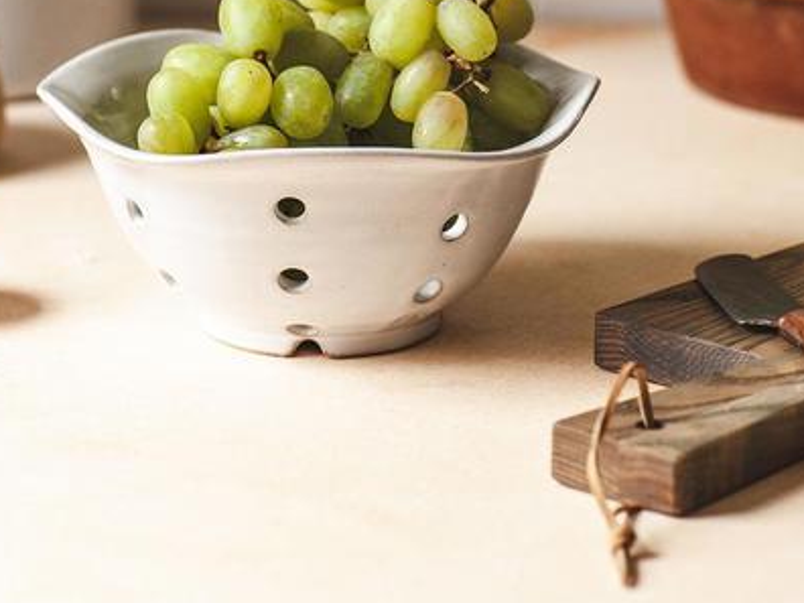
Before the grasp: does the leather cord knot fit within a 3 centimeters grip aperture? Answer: yes
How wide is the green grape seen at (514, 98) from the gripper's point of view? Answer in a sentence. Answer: The green grape seen at (514, 98) is approximately 1.9 centimeters in width.
